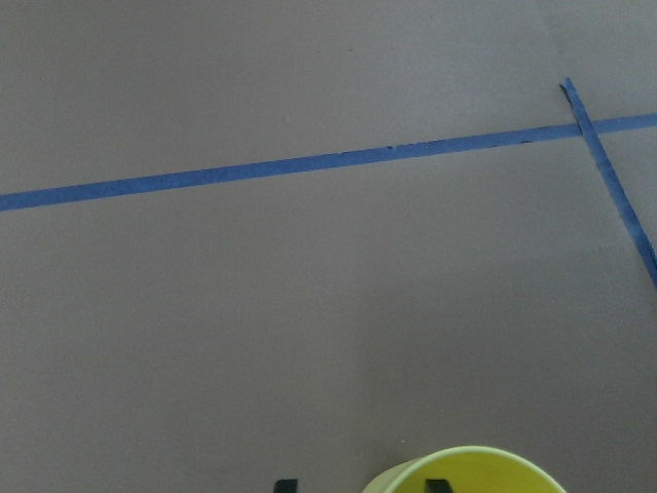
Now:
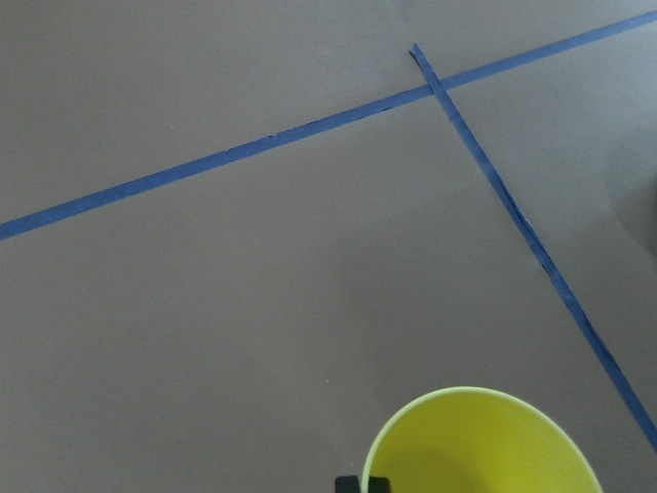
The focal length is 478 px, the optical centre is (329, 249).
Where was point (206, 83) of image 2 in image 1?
[332, 80]
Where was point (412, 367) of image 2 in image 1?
[509, 448]
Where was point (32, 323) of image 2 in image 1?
[98, 292]
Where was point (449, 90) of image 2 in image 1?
[600, 135]
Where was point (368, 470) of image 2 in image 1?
out of view
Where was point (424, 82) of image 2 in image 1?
[573, 121]
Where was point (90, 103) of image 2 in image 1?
[211, 79]
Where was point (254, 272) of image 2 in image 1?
[343, 291]
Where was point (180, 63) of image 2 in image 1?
[309, 55]
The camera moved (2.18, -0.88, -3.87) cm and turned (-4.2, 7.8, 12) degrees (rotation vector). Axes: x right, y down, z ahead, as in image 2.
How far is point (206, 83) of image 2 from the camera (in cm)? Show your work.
In image 1: (332, 80)
Lens distortion: small
Without the rotation = (332, 80) rotated by (4.2, -7.8, -12) degrees = (225, 47)
Shift in y = 47 − 83 = -36 px
Pixels from centre = 47 − 249 = -202 px
Depth = (focal length × move down − pixels from centre × move ahead) / shift = (478 × (-0.88) − (-202) × (-3.87)) / (-36) = (-420.64 − 781.74) / (-36) = -1202.38 / (-36) = 33.4 cm
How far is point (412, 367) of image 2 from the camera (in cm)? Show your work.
In image 1: (509, 448)
Lens distortion: small
Without the rotation = (509, 448) rotated by (4.2, -7.8, -12) degrees = (466, 368)
Shift in x = 466 − 412 = 54 px
Pixels from centre = 466 − 329 = 137 px
Depth = (focal length × move right − pixels from centre × move ahead) / shift = (478 × 2.18 − 137 × (-3.87)) / 54 = (1042.04 − (-530.19)) / 54 = 1572.23 / 54 = 29.1 cm
